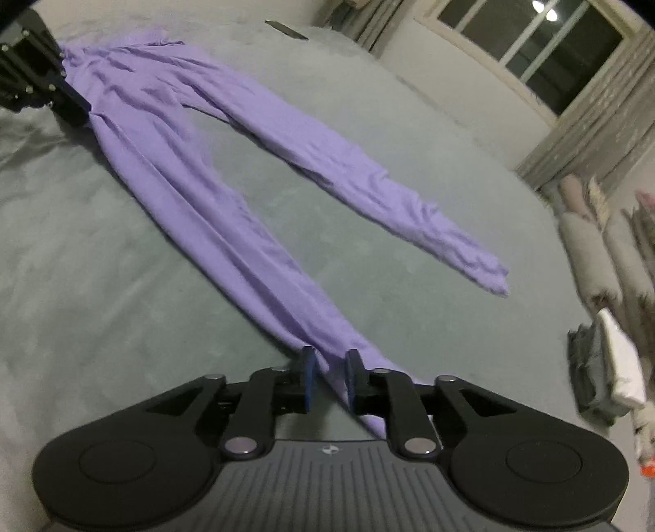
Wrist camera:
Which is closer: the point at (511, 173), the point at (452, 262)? The point at (452, 262).
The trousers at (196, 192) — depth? 196 mm.
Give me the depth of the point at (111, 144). 177 mm.
